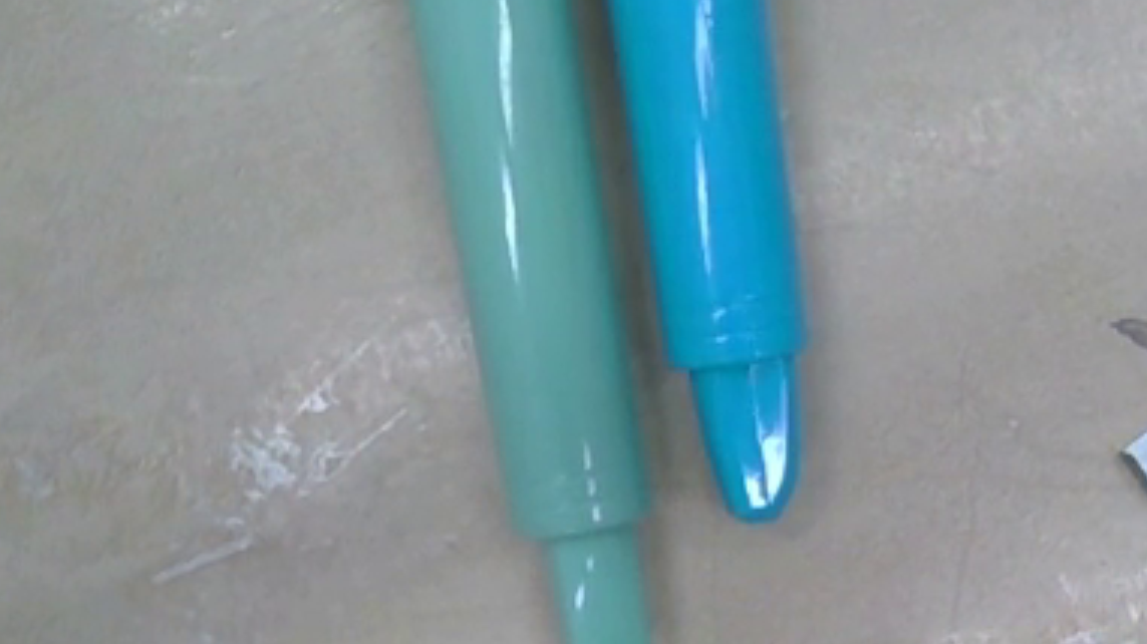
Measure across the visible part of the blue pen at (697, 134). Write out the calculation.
Actual size ≈ 2.9 cm
Opposite edges: (637, 144), (777, 123)
Size in pixels = sqrt((777 - 637)^2 + (144 - 123)^2) = 142 px
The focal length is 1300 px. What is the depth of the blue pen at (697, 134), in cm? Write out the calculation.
Depth = focal length * actual size / size in pixels = 1300 * 2.9 / 142 = 26.5 cm
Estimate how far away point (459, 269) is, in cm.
27.5
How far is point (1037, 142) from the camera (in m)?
0.297
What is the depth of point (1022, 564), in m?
0.310
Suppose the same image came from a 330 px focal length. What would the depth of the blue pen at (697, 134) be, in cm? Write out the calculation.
Depth = focal length * actual size / size in pixels = 330 * 2.9 / 142 = 6.7 cm
